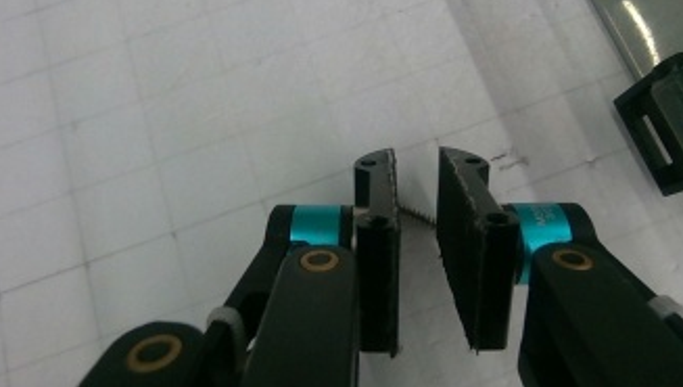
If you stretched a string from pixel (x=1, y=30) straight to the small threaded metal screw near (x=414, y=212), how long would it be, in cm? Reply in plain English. It comes to 13.4 cm.
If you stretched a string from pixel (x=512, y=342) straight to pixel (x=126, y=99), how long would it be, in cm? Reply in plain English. It comes to 12.0 cm.
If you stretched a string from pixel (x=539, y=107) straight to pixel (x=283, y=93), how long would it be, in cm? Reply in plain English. It comes to 7.0 cm.
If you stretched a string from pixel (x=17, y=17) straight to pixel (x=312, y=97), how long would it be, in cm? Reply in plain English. It comes to 9.5 cm.
